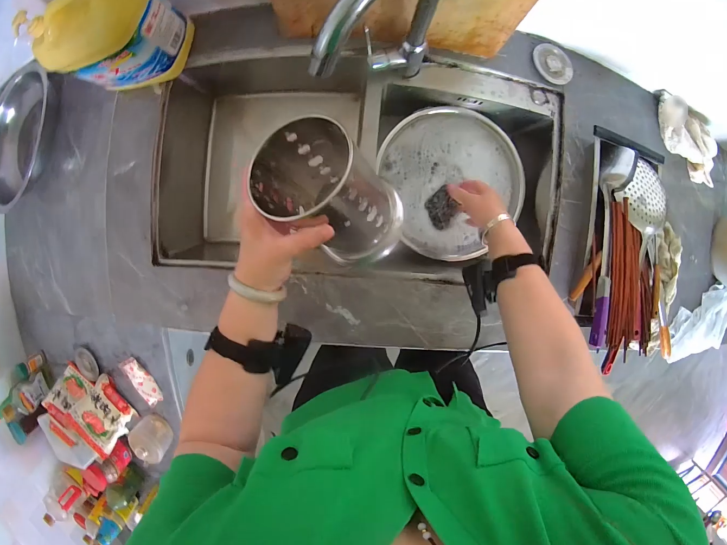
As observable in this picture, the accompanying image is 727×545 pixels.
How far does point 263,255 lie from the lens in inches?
11.74

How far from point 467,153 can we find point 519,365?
43.7 centimetres

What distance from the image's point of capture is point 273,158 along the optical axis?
307 mm

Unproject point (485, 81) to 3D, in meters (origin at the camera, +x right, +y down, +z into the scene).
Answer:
(0.205, -0.338, 0.485)

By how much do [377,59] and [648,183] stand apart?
50.4 centimetres

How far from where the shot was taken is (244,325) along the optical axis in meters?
0.322

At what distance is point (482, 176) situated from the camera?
62.3 centimetres

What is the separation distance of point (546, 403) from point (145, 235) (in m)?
0.650

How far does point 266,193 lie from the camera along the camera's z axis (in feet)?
1.008

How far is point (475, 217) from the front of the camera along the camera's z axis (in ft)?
1.580

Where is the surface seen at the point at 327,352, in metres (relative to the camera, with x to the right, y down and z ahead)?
(-0.076, 0.166, 0.678)

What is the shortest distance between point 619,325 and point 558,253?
17.7 cm

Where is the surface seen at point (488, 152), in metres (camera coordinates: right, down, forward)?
(0.247, -0.245, 0.607)

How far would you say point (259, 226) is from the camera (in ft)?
0.965

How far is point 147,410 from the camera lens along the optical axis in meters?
0.598

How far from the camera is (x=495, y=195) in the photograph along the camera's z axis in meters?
0.463
